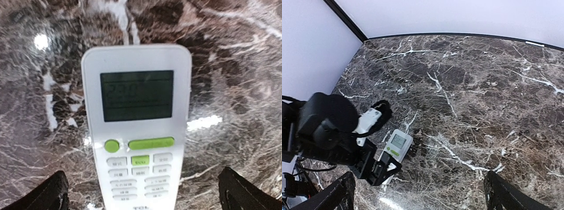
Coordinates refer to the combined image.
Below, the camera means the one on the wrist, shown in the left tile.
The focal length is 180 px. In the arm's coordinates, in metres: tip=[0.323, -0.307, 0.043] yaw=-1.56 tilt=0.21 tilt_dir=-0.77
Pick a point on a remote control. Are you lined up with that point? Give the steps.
Remote control: at (137, 128)
Going straight down, the gripper lands at: (141, 168)
Gap right in the image ≈ -0.002 m
Gap up in the image ≈ 0.030 m
Image right, in the arm's axes = (cos(yaw), sin(yaw)) = (cos(-1.56), sin(-1.56)) = (0.011, -1.000)
Image up, in the arm's axes = (-sin(yaw), cos(yaw)) = (1.000, 0.011)
Move = gap right * image right + gap up * image up = -0.002 * (0.011, -1.000) + 0.030 * (1.000, 0.011) = (0.030, 0.002) m
Goal = tip + move = (0.323, -0.307) + (0.030, 0.002) = (0.353, -0.305) m
Length of the move = sqrt(0.030^2 + 0.002^2) = 0.030 m
Lined up (within 0.02 m)? 0.030 >= 0.02, so no
